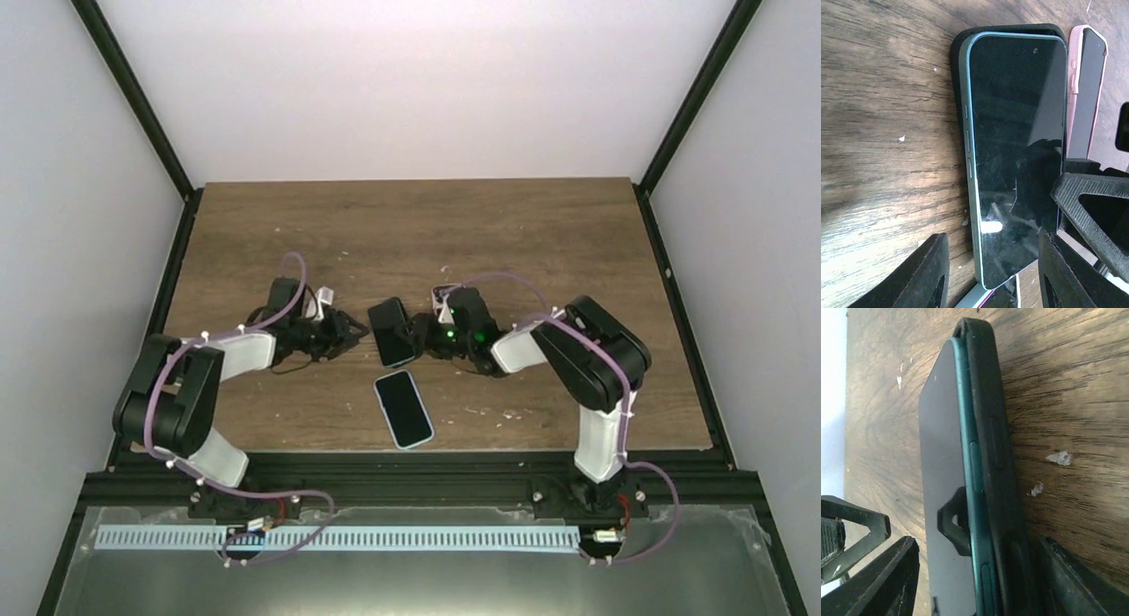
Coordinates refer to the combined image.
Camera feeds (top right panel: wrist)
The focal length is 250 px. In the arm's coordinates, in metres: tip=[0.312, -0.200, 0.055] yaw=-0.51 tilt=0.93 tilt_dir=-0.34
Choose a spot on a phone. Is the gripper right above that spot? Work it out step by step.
Phone: at (1015, 142)
Spot straight below the gripper: (916, 210)
Offset right in the image ≈ 0.054 m
Offset up in the image ≈ 0.026 m
Image right, in the arm's axes = (cos(yaw), sin(yaw)) = (cos(-0.51), sin(-0.51)) = (0.873, -0.488)
Image up, in the arm's axes = (-sin(yaw), cos(yaw)) = (0.488, 0.873)
Move = offset right * image right + offset up * image up = 0.054 * (0.873, -0.488) + 0.026 * (0.488, 0.873) = (0.060, -0.004) m
Target = tip + move = (0.312, -0.200) + (0.060, -0.004) = (0.372, -0.204) m
Length of the move = sqrt(0.060^2 + (-0.004)^2) = 0.060 m
Lined up (within 0.02 m)? 0.060 >= 0.02, so no
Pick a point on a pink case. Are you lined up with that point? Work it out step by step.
Pink case: at (1087, 84)
Spot straight below the gripper: (916, 210)
Offset right in the image ≈ 0.194 m
Offset up in the image ≈ 0.056 m
Image right, in the arm's axes = (cos(yaw), sin(yaw)) = (cos(-0.51), sin(-0.51)) = (0.873, -0.488)
Image up, in the arm's axes = (-sin(yaw), cos(yaw)) = (0.488, 0.873)
Move = offset right * image right + offset up * image up = 0.194 * (0.873, -0.488) + 0.056 * (0.488, 0.873) = (0.197, -0.046) m
Target = tip + move = (0.312, -0.200) + (0.197, -0.046) = (0.509, -0.246) m
Length of the move = sqrt(0.197^2 + (-0.046)^2) = 0.202 m
Lined up (within 0.02 m)? 0.202 >= 0.02, so no
